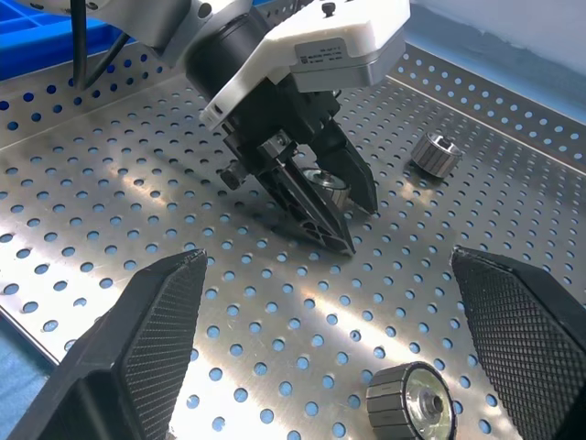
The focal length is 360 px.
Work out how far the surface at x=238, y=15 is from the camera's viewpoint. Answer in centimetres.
18.3 cm

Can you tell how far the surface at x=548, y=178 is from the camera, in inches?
14.9 in

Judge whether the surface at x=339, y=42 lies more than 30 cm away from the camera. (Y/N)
N

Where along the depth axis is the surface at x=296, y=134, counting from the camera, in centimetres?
19.5 cm

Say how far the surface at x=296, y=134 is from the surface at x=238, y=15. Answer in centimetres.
6.6 cm

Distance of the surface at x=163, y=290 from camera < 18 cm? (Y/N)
Y

